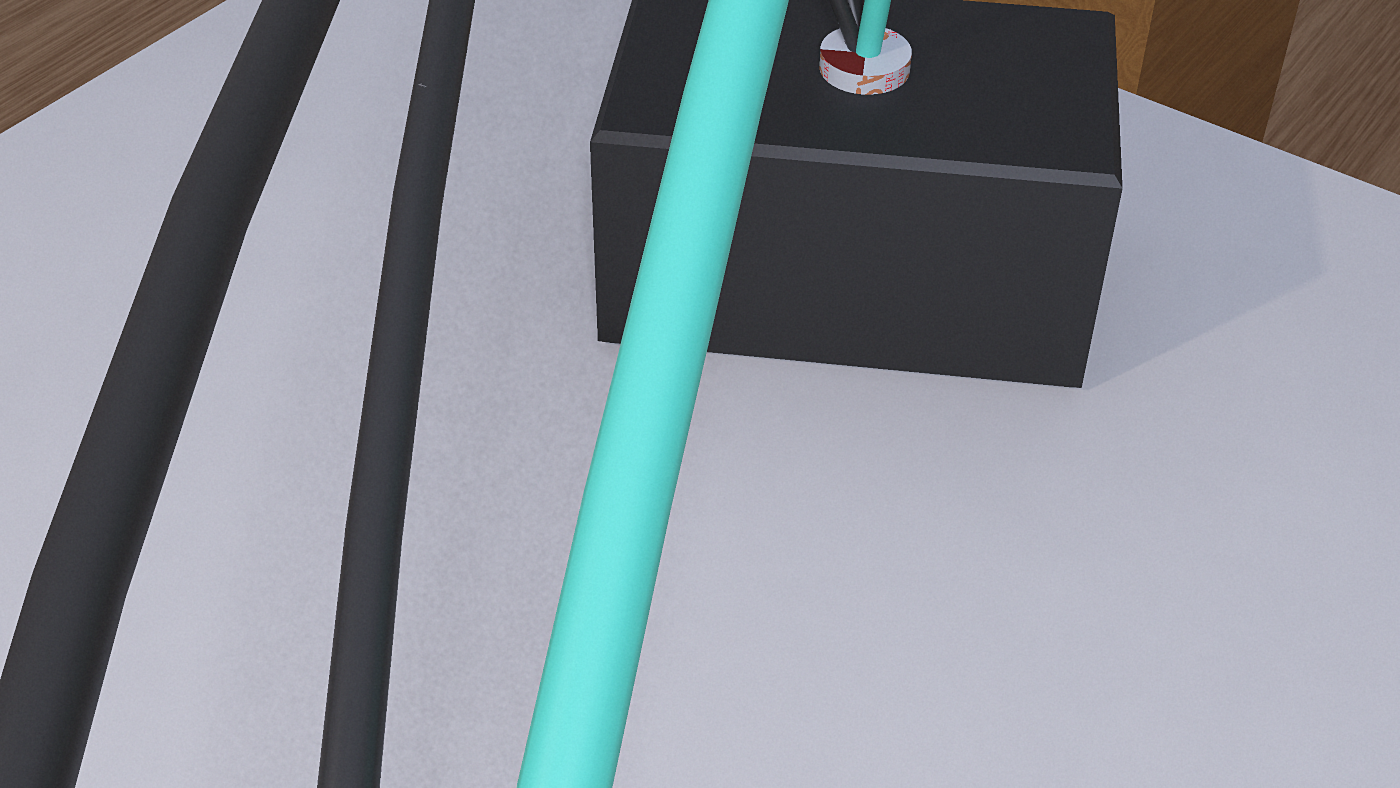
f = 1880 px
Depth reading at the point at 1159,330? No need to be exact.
Around 46 centimetres.
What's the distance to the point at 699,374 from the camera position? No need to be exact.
Around 13 centimetres.
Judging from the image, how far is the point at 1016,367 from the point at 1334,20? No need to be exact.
Around 148 centimetres.
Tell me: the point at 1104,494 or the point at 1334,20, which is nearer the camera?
The point at 1104,494.
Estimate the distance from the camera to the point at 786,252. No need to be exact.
Around 43 centimetres.
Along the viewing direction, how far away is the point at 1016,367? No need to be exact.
Around 44 centimetres.
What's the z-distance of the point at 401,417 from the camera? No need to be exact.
Around 13 centimetres.
